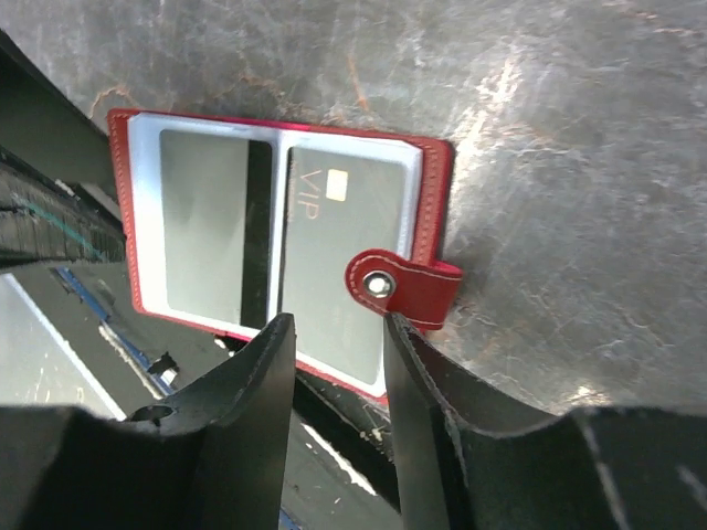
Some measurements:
Operator: Point x=426, y=428 is how far from the camera? A rough figure will do.
Robot: Close to 7 centimeters.
Operator: How far is point x=340, y=509 from where the picture was taken? A rough figure will do.
Robot: Looks like 22 centimeters.
Operator: What's the distance from my viewpoint to point x=256, y=404? A rough figure will do.
Robot: Roughly 8 centimeters.
Operator: What's the depth of point x=663, y=197 in this frame? A rough figure will do.
Robot: 13 centimeters, roughly.
Operator: Could you estimate how far point x=94, y=99 is from the camera? A rough figure will do.
Robot: I'd say 27 centimeters.
